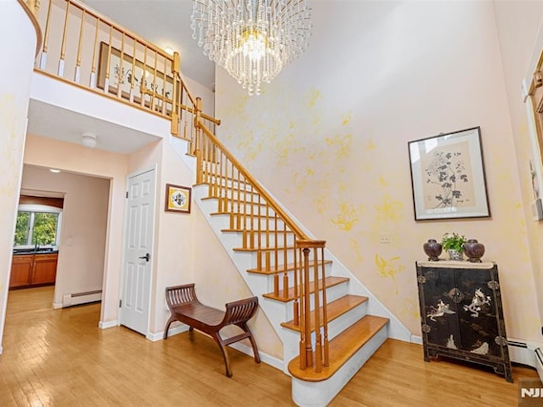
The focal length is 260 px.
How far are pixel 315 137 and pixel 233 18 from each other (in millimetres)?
1753

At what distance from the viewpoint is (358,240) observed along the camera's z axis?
322cm

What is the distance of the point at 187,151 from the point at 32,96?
163cm

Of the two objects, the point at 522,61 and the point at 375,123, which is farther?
the point at 375,123

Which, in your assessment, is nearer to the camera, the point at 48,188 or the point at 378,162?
the point at 378,162

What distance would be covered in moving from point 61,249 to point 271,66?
4.69m

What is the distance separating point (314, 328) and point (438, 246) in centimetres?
141

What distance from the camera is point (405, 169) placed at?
2.93 meters

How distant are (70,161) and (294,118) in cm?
315

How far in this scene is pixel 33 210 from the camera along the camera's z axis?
7255mm

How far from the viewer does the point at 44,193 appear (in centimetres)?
503

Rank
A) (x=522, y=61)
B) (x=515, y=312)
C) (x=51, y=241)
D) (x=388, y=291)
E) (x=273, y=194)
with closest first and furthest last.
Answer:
(x=522, y=61) < (x=515, y=312) < (x=388, y=291) < (x=273, y=194) < (x=51, y=241)

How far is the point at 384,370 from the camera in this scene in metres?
2.19

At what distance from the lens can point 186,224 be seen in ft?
11.2

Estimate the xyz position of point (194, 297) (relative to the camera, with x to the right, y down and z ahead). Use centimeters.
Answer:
(-96, 118, 326)

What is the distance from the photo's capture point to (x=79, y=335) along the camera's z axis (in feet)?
10.4

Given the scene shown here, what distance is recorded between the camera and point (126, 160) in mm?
3921

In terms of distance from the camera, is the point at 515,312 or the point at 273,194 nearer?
the point at 515,312

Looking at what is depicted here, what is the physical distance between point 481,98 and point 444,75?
1.52ft

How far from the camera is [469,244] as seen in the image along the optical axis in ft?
7.52

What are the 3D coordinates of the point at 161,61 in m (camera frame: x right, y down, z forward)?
(-2.29, -2.95, 5.41)

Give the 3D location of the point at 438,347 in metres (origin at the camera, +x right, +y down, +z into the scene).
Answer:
(1.48, 1.27, 2.29)

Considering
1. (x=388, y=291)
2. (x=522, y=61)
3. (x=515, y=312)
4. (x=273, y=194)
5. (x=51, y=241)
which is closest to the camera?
(x=522, y=61)
